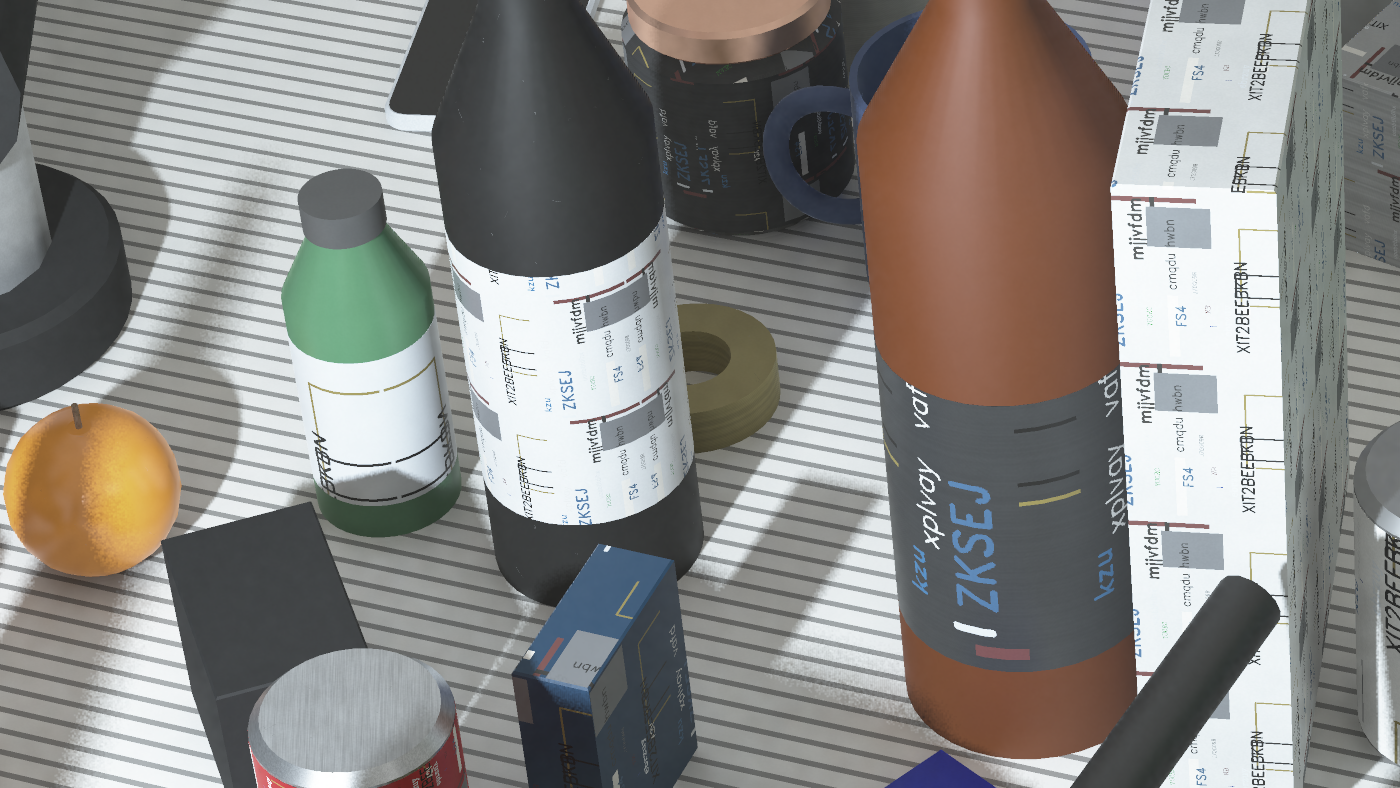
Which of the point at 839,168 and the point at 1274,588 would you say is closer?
the point at 1274,588

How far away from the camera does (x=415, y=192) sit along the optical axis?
206.7 cm

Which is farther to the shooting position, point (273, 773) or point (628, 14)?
point (628, 14)

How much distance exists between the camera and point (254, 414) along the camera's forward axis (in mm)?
1966

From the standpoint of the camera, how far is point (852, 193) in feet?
6.692

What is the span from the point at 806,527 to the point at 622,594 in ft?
0.545

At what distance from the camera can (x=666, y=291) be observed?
1804mm

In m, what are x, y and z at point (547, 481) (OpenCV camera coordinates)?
(-0.053, 0.031, 1.826)

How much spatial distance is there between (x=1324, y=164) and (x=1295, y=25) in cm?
9.9

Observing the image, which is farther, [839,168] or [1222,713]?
[839,168]

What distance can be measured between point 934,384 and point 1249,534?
0.114 metres

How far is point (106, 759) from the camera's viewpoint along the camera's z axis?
182.3 centimetres

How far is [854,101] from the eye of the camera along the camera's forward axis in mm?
1936

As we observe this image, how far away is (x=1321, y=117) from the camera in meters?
1.703

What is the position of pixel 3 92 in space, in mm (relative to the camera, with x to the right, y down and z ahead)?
(-252, -109, 1896)

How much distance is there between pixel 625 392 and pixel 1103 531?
0.183 m

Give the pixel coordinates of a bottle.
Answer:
(368, 364)

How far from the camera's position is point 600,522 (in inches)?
72.26
